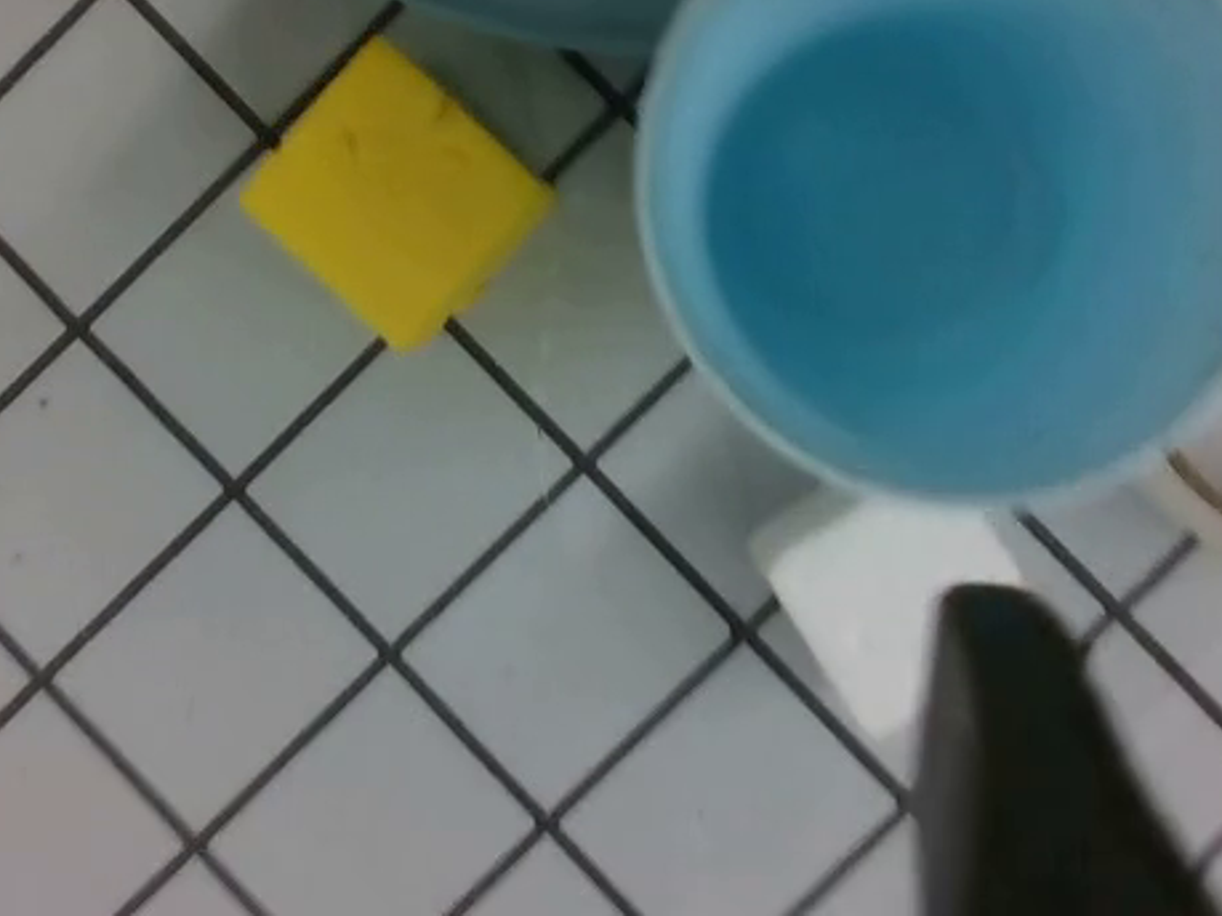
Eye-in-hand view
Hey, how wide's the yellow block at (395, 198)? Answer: 4.1 cm
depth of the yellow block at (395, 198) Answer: 26.7 cm
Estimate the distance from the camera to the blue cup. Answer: 27.8 cm
